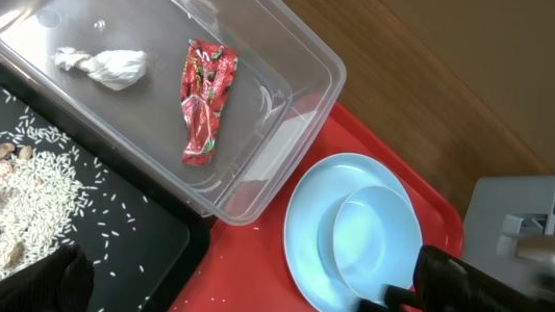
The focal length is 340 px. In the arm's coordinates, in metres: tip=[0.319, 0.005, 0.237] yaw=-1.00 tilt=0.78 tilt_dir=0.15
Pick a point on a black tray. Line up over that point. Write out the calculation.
Black tray: at (166, 245)
Spot straight below the gripper: (154, 236)
Gap right in the picture ≈ 0.012 m
Gap up in the picture ≈ -0.009 m
Picture right, in the arm's axes = (cos(yaw), sin(yaw)) = (cos(-1.00), sin(-1.00)) = (0.540, -0.841)
Picture up, in the arm's axes = (-sin(yaw), cos(yaw)) = (0.841, 0.540)
Move = gap right × picture right + gap up × picture up = 0.012 × (0.540, -0.841) + (-0.009) × (0.841, 0.540) = (-0.001, -0.015) m
Target = tip + move = (0.319, 0.005) + (-0.001, -0.015) = (0.318, -0.010) m
Distance to move = √((-0.001)² + (-0.015)²) = 0.015 m
Lined up before the move (within 0.02 m)? 0.015 < 0.02, so yes
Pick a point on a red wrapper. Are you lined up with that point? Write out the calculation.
Red wrapper: at (209, 68)
Spot straight below the gripper: (154, 236)
Gap right in the picture ≈ 0.043 m
Gap up in the picture ≈ 0.174 m
Picture right, in the arm's axes = (cos(yaw), sin(yaw)) = (cos(-1.00), sin(-1.00)) = (0.540, -0.841)
Picture up, in the arm's axes = (-sin(yaw), cos(yaw)) = (0.841, 0.540)
Move = gap right × picture right + gap up × picture up = 0.043 × (0.540, -0.841) + 0.174 × (0.841, 0.540) = (0.170, 0.058) m
Target = tip + move = (0.319, 0.005) + (0.170, 0.058) = (0.489, 0.063) m
Distance to move = √(0.170² + 0.058²) = 0.180 m
Lined up (within 0.02 m)? 0.180 ≥ 0.02, so no
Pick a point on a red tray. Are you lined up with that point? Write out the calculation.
Red tray: at (240, 293)
Spot straight below the gripper: (154, 236)
Gap right in the picture ≈ 0.088 m
Gap up in the picture ≈ -0.055 m
Picture right, in the arm's axes = (cos(yaw), sin(yaw)) = (cos(-1.00), sin(-1.00)) = (0.540, -0.841)
Picture up, in the arm's axes = (-sin(yaw), cos(yaw)) = (0.841, 0.540)
Move = gap right × picture right + gap up × picture up = 0.088 × (0.540, -0.841) + (-0.055) × (0.841, 0.540) = (0.001, -0.104) m
Target = tip + move = (0.319, 0.005) + (0.001, -0.104) = (0.320, -0.099) m
Distance to move = √(0.001² + (-0.104)²) = 0.104 m
Lined up (within 0.02 m)? 0.104 ≥ 0.02, so no
